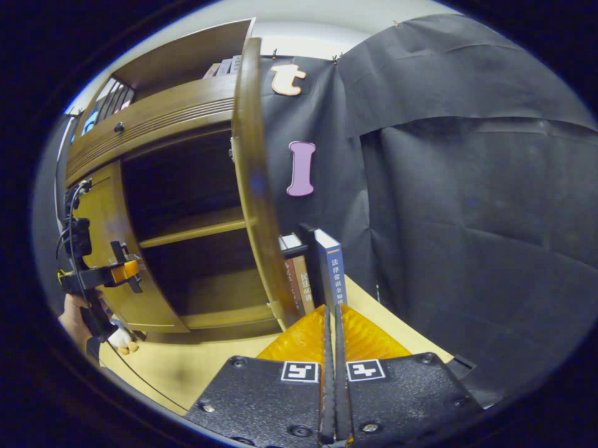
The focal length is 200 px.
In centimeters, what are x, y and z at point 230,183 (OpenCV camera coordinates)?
(-22.8, -15.0, 61.6)

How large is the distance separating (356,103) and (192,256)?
1077 mm

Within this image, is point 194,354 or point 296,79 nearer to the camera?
point 194,354

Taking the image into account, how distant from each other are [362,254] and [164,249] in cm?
102.4

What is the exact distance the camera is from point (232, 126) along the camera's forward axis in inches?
13.06

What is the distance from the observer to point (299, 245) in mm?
477

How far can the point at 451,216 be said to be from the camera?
46.7cm

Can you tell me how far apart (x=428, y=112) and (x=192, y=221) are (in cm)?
77.6

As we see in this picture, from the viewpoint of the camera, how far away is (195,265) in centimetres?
71.6

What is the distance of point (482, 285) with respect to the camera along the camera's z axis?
1.232 feet

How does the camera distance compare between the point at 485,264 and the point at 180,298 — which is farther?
the point at 180,298

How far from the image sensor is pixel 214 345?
1.584ft

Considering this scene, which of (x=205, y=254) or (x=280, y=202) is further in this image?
(x=280, y=202)

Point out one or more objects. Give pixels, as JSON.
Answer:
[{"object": "light wooden table", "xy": [187, 361]}]

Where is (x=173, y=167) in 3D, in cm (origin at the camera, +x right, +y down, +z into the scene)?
(-43.0, -21.3, 55.1)

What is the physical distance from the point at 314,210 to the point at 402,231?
494 mm

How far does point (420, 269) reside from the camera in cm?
63.3

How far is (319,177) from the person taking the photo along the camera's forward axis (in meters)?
1.023
